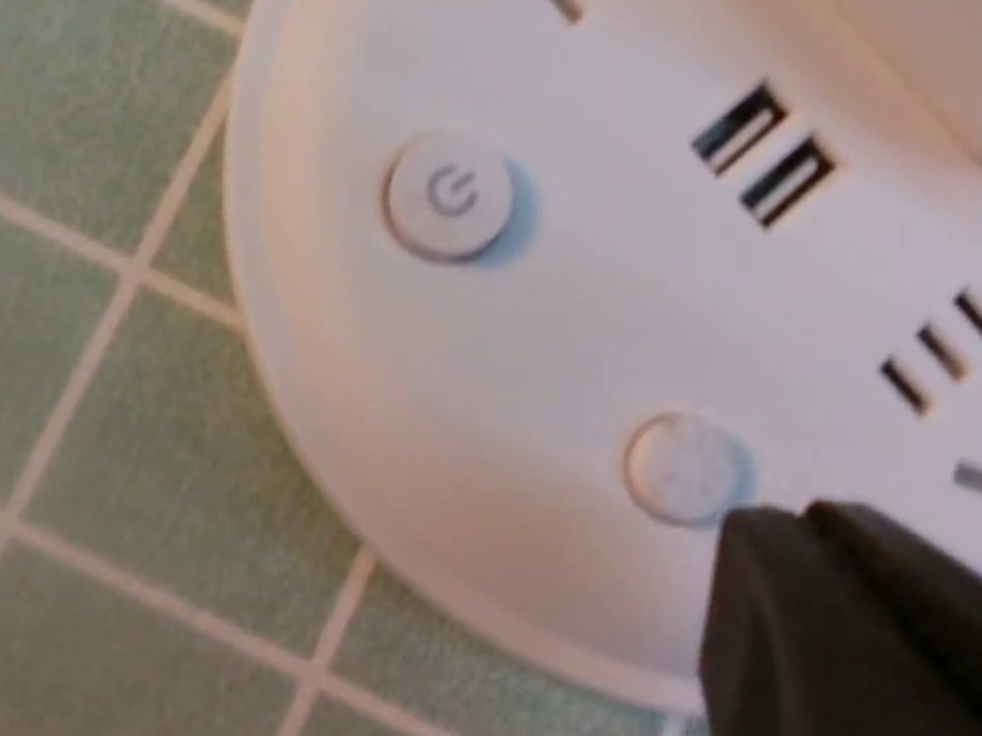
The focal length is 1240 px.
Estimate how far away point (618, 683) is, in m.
0.145
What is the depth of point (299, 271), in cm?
14.8
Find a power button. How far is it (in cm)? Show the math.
Location: (451, 190)
Endpoints: (450, 133), (450, 261)
Apparent size = 261 - 133 = 128 px
Real size ~ 1.6 cm
Distance = focal length * real size / apparent size = 1240 * 1.6 / 128 = 15.5 cm
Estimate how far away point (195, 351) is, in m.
0.174
